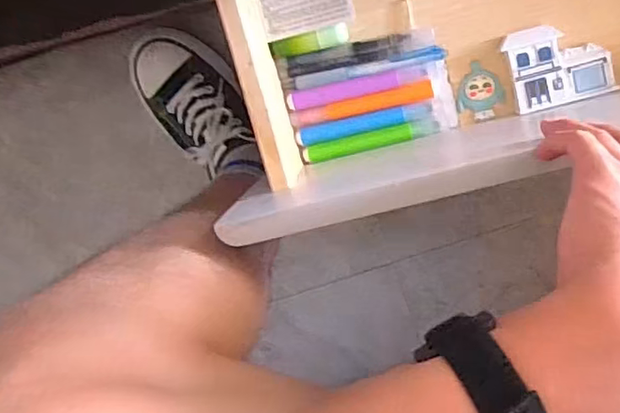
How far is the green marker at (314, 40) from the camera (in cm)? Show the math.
Opposite edges: (271, 53), (349, 32)
Physical size across the line of sight ≈ 6.9 cm
Size in pixels = √((349 - 271)² + (53 - 32)²) = 81 px
Focal length ≈ 570 px
Depth = focal length · physical size / size in pixels = 570 · 6.9 / 81 = 48.6 cm
